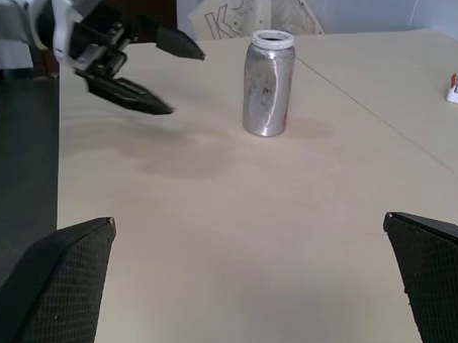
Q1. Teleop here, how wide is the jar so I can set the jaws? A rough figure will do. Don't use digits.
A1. five centimetres

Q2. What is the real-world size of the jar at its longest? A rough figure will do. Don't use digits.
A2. eleven centimetres

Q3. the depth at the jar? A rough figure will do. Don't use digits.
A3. forty-one centimetres

